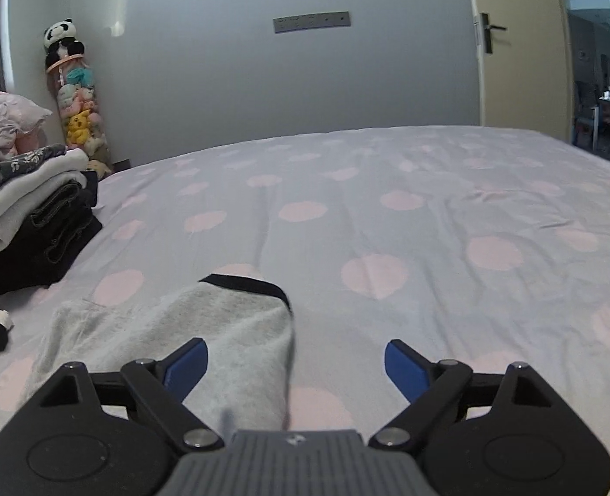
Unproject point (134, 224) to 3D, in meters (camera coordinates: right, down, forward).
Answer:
(-0.299, -0.045, 0.514)

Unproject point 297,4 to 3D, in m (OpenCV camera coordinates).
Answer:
(-0.033, -1.368, 1.437)

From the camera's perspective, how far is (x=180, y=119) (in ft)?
5.695

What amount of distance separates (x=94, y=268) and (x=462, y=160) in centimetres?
71.0

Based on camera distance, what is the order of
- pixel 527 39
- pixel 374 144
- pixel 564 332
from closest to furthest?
pixel 564 332 < pixel 374 144 < pixel 527 39

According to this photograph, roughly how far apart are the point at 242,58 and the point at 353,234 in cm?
165.0

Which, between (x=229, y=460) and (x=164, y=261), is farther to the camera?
(x=164, y=261)

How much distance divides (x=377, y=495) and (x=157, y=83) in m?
2.094

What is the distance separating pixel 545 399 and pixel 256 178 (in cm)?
62.1

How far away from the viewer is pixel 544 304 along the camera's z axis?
0.235 metres

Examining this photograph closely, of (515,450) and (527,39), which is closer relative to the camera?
(515,450)

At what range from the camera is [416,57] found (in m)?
1.527

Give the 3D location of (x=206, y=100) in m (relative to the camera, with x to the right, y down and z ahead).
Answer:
(-0.565, -0.864, 1.690)

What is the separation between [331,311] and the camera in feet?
0.899

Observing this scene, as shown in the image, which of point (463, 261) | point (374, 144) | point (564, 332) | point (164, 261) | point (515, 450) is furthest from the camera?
point (374, 144)

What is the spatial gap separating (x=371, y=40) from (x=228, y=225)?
5.322 feet

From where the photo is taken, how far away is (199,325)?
0.237 m

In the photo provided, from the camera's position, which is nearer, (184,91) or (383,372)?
(383,372)

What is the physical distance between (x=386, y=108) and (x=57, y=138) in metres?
2.015

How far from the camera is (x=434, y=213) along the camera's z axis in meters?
0.413

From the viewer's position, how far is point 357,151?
748 mm

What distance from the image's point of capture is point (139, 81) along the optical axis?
1608 millimetres

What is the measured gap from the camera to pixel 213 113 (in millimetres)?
1724
